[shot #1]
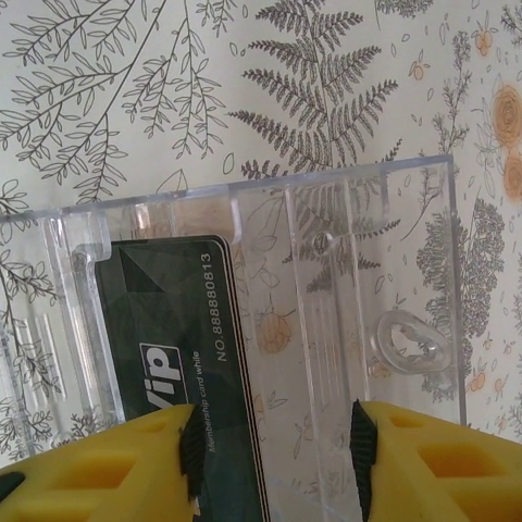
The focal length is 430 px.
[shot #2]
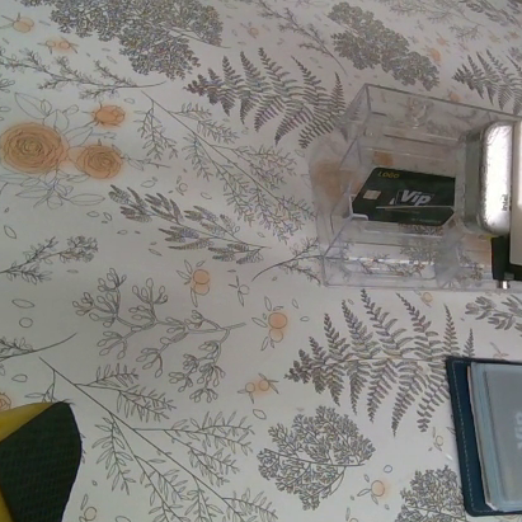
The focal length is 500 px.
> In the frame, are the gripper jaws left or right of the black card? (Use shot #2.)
left
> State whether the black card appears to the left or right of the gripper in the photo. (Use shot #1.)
left
